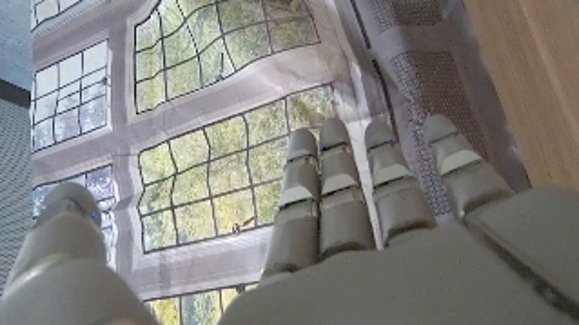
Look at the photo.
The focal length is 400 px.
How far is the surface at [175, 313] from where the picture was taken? 58.4 centimeters
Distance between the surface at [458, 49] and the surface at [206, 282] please 46.8 centimeters
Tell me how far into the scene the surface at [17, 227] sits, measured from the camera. 148.1 centimeters
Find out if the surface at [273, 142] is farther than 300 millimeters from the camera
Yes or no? yes
